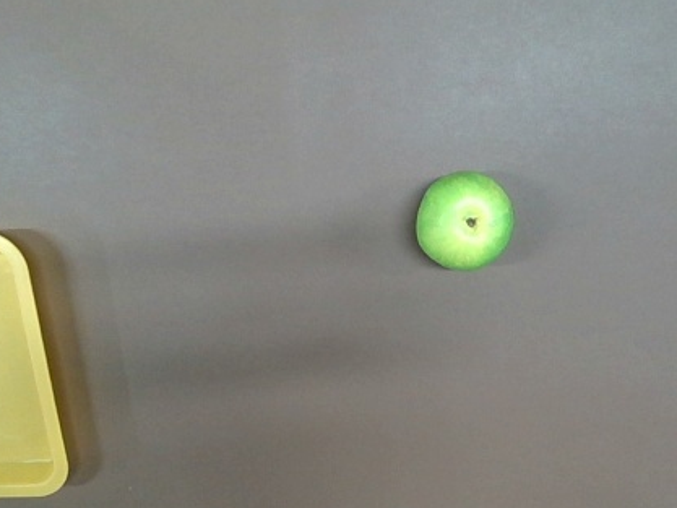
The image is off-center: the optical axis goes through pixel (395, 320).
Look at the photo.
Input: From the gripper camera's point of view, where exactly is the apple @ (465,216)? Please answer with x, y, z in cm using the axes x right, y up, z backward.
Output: (5.4, 8.1, -48.9)
